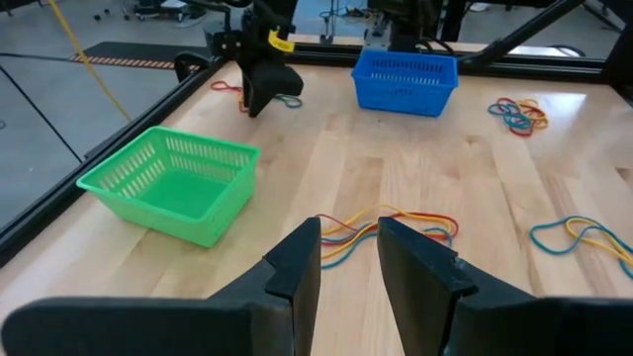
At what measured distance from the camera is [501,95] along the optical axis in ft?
1.770

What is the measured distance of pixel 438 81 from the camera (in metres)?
0.542

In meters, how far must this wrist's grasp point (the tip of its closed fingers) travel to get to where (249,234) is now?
0.239

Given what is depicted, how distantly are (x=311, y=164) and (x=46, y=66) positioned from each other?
3.980m

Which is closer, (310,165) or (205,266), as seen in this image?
(205,266)

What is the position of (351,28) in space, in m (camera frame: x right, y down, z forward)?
(0.356, -1.682, 3.499)

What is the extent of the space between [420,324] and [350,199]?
0.294 meters

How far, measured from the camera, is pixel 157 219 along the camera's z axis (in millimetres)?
299

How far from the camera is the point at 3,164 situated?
1.952 m

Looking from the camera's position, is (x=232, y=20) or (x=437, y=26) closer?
(x=232, y=20)

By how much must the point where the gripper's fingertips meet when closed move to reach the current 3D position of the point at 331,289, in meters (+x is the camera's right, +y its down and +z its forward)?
(0.001, 0.076, 0.174)

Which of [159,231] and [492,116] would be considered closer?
[159,231]

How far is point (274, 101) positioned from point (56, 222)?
341 millimetres

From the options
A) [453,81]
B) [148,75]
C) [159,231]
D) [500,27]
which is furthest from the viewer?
[500,27]

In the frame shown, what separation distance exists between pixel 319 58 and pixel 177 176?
38.9 centimetres

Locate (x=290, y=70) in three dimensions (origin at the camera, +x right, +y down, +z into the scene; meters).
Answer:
(-0.039, -0.150, 0.432)

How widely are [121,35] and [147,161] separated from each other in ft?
14.247

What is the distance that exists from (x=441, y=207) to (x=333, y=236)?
12.6cm

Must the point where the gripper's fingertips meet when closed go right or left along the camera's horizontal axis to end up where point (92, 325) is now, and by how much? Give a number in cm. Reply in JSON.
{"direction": "left", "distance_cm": 3.6}

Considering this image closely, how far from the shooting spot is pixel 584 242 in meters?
0.311

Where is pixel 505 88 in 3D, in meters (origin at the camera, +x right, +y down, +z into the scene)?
(0.328, -0.163, 0.557)

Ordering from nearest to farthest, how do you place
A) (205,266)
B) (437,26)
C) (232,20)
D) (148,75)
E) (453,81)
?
(205,266)
(232,20)
(453,81)
(437,26)
(148,75)

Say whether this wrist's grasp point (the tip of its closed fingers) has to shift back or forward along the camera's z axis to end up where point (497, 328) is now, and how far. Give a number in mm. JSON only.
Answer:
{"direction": "back", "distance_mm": 64}

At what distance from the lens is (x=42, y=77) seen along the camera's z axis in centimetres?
295.7

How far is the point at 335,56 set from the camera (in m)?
0.638

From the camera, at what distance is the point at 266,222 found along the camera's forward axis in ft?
1.126

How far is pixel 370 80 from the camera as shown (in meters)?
0.473
